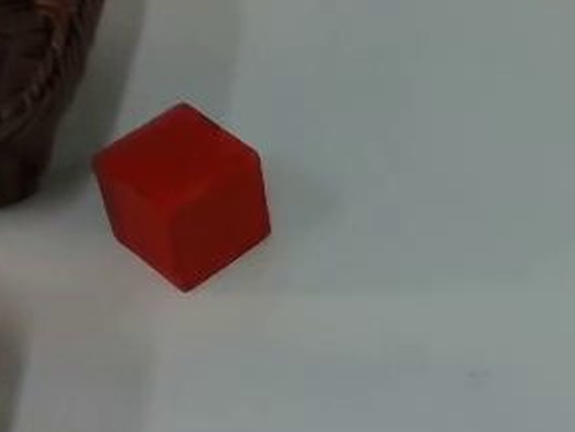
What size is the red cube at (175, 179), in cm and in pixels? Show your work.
Physical size ≈ 6.7 cm
Edges: (140, 128), (232, 262)
Size in pixels = sqrt((232 - 140)^2 + (262 - 128)^2) = 163 px
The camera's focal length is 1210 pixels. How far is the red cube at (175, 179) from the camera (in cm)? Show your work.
Depth = focal length * physical size / size in pixels = 1210 * 6.7 / 163 = 49.7 cm
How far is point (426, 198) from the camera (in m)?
0.553
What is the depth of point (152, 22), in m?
0.637
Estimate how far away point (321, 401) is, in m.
0.479
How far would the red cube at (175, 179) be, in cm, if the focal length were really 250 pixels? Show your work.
Depth = focal length * physical size / size in pixels = 250 * 6.7 / 163 = 10.3 cm
